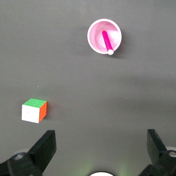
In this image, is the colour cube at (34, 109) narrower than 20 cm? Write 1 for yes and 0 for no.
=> 1
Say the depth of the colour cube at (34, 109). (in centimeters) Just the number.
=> 53.8
